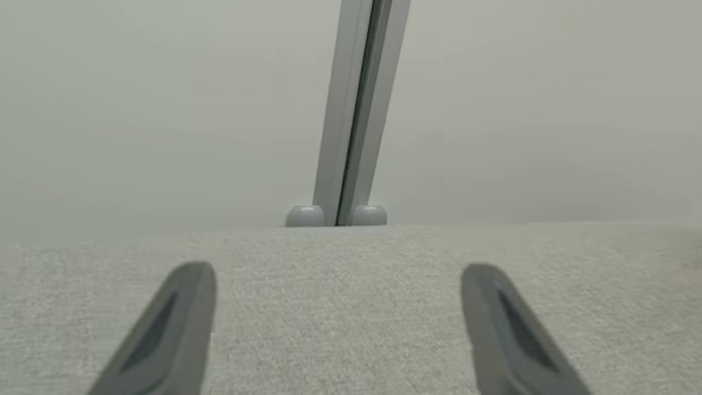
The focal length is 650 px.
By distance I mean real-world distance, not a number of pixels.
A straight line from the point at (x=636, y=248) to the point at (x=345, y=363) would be 21.6 centimeters long.
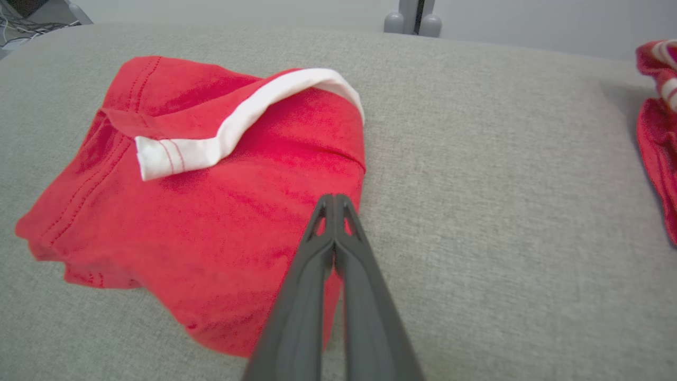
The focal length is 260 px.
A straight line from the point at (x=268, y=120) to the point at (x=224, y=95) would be 4.0 centimeters long.
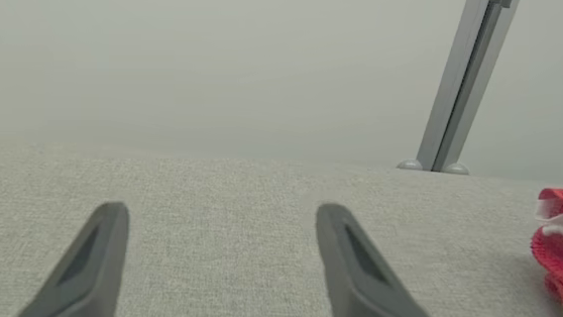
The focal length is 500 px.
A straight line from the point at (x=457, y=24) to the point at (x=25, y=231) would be 58.6 centimeters long.
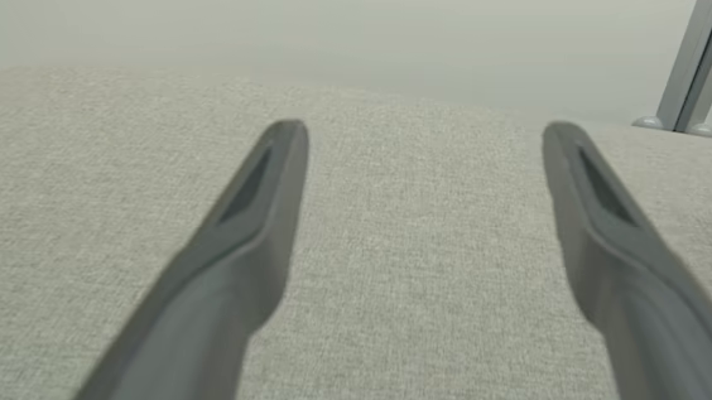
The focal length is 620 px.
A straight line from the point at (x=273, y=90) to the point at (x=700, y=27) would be 51.4 centimeters long.
